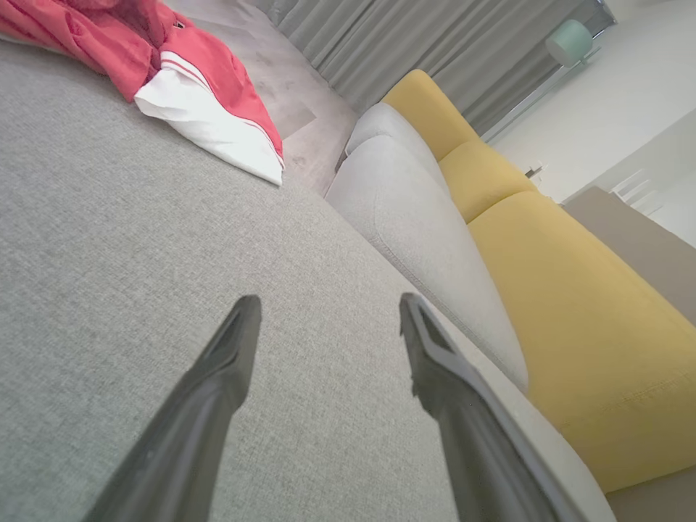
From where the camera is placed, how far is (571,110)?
8.283 feet

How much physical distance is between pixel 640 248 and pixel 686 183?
0.756 meters

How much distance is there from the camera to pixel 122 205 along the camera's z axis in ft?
0.631

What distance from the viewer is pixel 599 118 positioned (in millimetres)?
2172

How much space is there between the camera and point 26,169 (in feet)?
0.536

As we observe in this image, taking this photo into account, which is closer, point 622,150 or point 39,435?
point 39,435

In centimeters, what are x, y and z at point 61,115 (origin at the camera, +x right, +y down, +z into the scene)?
(-17.2, -8.8, 20.1)

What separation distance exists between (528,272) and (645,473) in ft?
1.935

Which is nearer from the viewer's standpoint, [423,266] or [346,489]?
[346,489]

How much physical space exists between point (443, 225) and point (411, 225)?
9.41 inches

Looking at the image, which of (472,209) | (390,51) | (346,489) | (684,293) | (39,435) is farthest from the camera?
(390,51)

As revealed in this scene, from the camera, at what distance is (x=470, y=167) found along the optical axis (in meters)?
2.211

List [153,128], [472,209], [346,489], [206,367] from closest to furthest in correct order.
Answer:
[206,367] < [346,489] < [153,128] < [472,209]

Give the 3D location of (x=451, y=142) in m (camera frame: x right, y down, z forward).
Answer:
(0.775, -0.893, 2.737)

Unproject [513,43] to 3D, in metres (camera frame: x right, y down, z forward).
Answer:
(1.459, -1.923, 3.210)

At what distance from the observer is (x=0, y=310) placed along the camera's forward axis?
12.4cm

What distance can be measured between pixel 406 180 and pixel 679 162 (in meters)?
1.568

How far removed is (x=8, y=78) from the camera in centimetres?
18.9

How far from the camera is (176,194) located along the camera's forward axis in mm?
229

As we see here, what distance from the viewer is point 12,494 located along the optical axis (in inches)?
3.91

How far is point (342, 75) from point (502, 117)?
5.209ft

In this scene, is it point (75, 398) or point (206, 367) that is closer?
point (206, 367)

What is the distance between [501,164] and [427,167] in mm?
501
